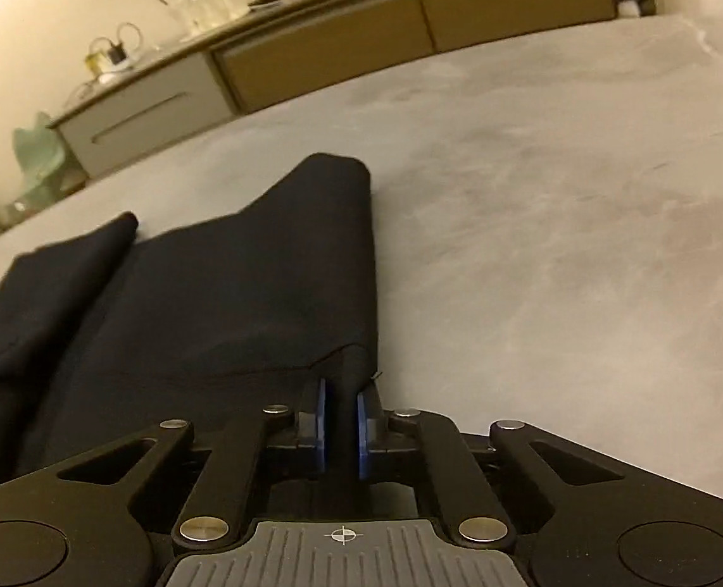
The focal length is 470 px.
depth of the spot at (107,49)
Approximately 138.6 cm
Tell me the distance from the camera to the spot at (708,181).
Approximately 16.8 cm
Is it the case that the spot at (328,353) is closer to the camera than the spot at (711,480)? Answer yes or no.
No
